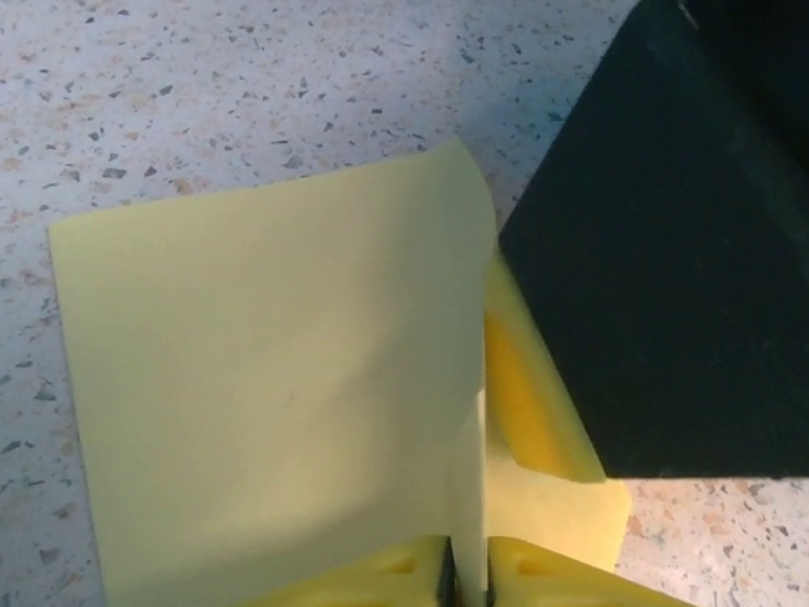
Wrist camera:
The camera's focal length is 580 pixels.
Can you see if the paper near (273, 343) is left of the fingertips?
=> Yes.
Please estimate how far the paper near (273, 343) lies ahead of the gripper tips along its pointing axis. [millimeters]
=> 39 mm.
